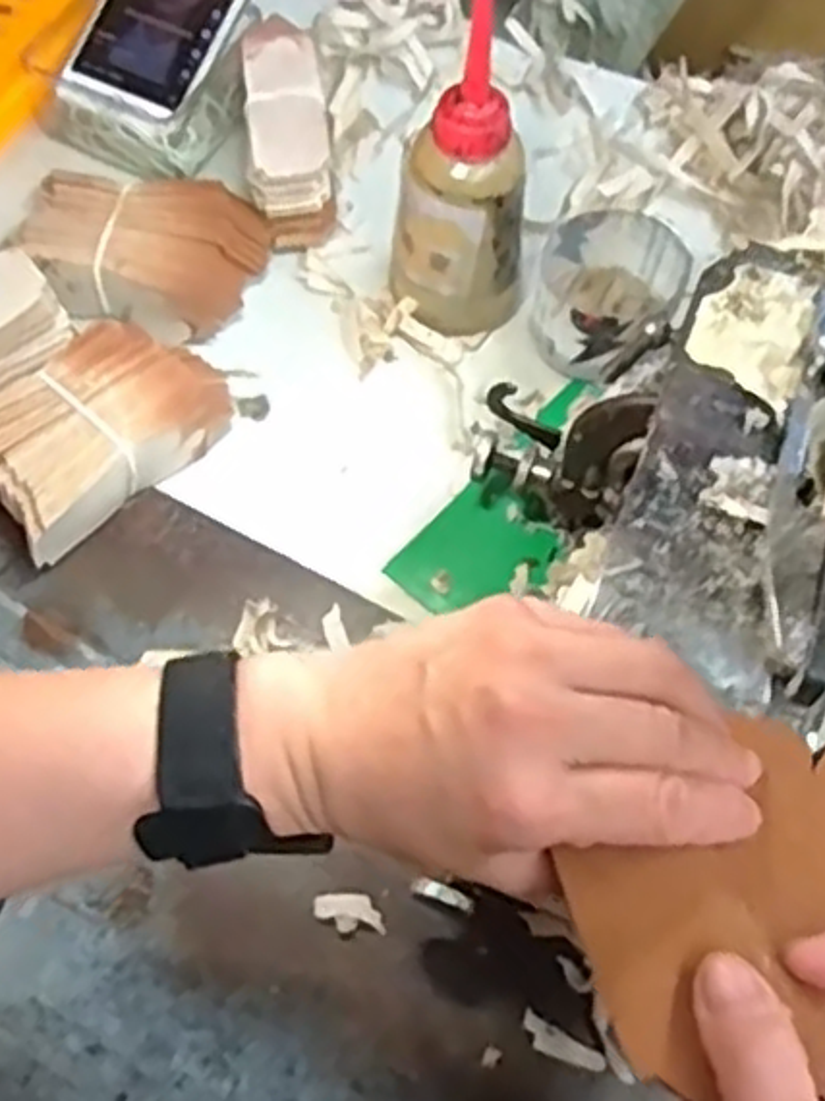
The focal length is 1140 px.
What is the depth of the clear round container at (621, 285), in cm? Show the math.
Endpoints: (601, 209), (601, 382)
Physical size ~ 8.5 cm
Size in pixels = 382 - 209 = 173 px
Depth = focal length * physical size / size in pixels = 1140 * 8.5 / 173 = 56.0 cm
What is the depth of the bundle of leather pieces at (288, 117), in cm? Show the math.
Endpoints: (276, 14), (293, 249)
Physical size ~ 12.4 cm
Size in pixels = sqrt((293 - 276)**2 + (249 - 14)**2) = 236 px
Depth = focal length * physical size / size in pixels = 1140 * 12.4 / 236 = 59.9 cm
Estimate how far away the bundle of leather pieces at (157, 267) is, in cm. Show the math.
Endpoints: (27, 208), (262, 272)
Physical size ~ 12.3 cm
Size in pixels = sqrt((262 - 27)**2 + (272 - 208)**2) = 244 px
Depth = focal length * physical size / size in pixels = 1140 * 12.3 / 244 = 57.5 cm
